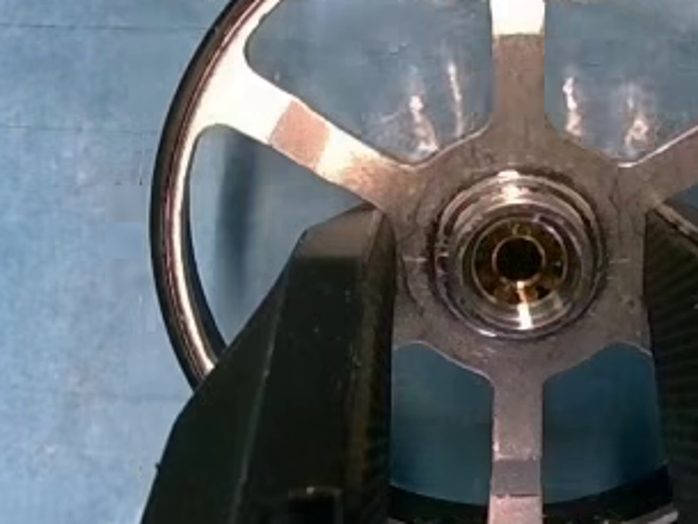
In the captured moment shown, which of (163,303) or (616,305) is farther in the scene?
(163,303)

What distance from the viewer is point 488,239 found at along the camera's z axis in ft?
0.339

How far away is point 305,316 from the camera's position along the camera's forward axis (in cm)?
7.8

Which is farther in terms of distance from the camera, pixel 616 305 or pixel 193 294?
pixel 193 294

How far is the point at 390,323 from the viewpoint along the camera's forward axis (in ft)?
0.301

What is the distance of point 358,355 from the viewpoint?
0.242 ft

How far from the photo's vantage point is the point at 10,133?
0.138 m

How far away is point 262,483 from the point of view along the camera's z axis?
66 millimetres

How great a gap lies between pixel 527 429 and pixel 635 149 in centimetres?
4.0

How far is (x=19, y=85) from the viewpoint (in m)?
0.138

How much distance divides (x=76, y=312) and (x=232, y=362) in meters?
0.066

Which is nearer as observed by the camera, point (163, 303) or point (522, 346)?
point (522, 346)

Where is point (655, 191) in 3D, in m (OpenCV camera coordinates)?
(0.037, -0.008, 0.106)

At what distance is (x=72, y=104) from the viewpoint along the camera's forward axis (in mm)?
136

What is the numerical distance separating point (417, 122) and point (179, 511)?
0.066 metres

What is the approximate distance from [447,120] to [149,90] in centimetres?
4.6

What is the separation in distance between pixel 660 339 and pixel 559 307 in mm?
12

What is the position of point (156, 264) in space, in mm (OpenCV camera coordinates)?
(-24, 0, 117)

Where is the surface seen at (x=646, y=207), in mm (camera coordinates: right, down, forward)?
(36, -6, 105)

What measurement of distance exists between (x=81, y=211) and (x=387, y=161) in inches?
1.93

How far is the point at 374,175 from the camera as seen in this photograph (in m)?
0.113
